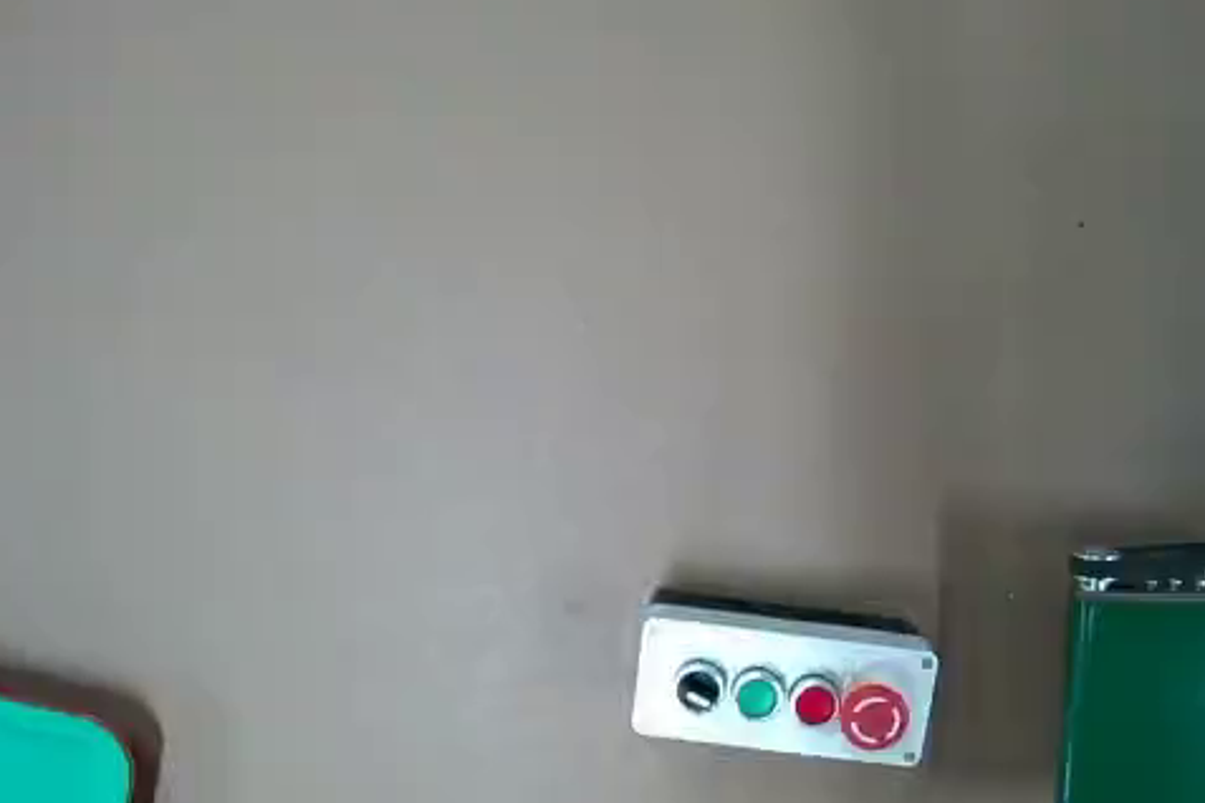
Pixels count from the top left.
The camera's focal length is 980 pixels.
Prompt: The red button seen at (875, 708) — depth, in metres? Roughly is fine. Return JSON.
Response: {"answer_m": 0.55}

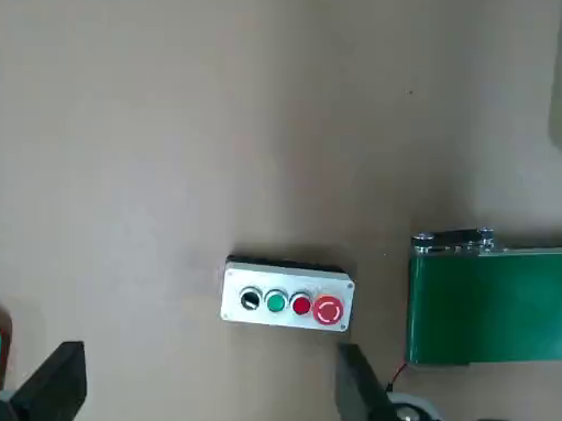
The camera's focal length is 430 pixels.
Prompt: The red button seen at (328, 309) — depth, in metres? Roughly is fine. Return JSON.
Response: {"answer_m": 0.54}

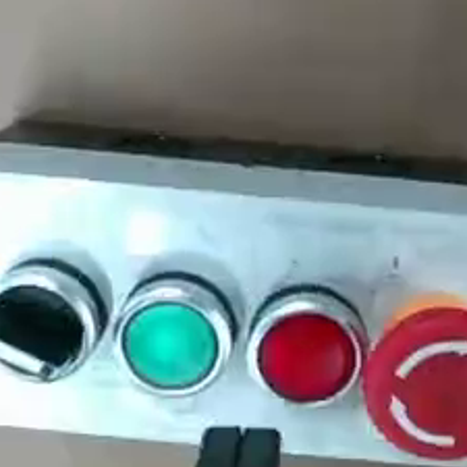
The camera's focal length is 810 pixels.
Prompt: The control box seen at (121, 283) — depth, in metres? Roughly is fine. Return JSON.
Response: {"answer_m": 0.20}

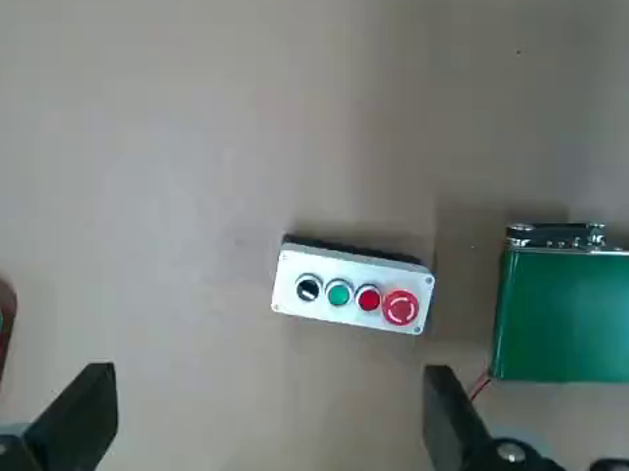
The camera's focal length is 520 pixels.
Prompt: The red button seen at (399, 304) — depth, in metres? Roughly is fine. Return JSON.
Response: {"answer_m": 0.55}

